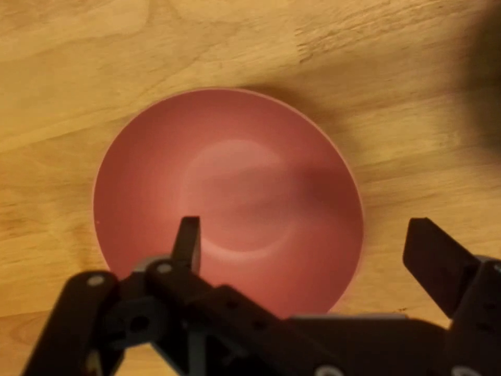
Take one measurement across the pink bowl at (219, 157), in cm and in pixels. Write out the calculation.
True size ≈ 17.7 cm
Edge pixels: (101, 164), (363, 227)
Size in pixels = √((363 − 101)² + (227 − 164)²) = 269 px
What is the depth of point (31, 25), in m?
0.29
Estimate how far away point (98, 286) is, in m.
0.10
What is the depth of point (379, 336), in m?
0.09
